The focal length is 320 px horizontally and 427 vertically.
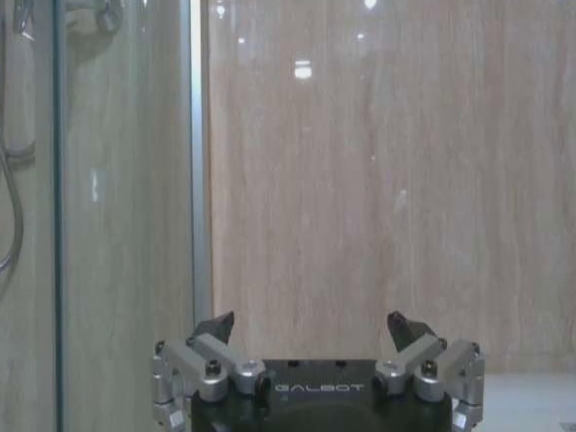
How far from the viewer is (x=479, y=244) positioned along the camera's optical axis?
25.20 inches

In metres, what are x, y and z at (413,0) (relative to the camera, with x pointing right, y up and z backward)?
(0.274, 0.354, -0.693)

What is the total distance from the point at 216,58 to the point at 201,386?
705mm

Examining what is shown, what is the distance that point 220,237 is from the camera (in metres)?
0.712

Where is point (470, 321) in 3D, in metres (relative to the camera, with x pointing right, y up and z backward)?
(0.372, -0.162, -0.638)

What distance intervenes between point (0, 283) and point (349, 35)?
86.9cm

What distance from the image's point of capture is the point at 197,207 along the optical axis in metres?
0.683

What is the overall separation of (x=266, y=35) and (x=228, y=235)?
352mm

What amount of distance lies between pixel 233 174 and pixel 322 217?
210mm

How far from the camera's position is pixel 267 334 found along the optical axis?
2.237 feet

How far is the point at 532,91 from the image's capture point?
0.642 m

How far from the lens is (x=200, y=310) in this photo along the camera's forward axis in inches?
26.58

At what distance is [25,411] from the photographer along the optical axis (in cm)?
70.5

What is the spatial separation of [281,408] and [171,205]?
534mm

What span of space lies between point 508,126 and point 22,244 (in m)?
1.057

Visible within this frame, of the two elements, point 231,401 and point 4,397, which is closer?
point 231,401

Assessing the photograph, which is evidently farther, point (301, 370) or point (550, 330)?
point (550, 330)

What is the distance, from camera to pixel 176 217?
2.084 feet

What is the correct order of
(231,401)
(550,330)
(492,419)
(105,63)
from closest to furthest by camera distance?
1. (231,401)
2. (492,419)
3. (105,63)
4. (550,330)

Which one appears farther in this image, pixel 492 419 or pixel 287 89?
pixel 287 89

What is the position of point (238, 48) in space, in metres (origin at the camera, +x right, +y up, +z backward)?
(-0.114, 0.288, -0.741)

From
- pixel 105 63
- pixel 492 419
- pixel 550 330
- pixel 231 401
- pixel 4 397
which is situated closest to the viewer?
pixel 231 401

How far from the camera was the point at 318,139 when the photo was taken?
2.273 ft
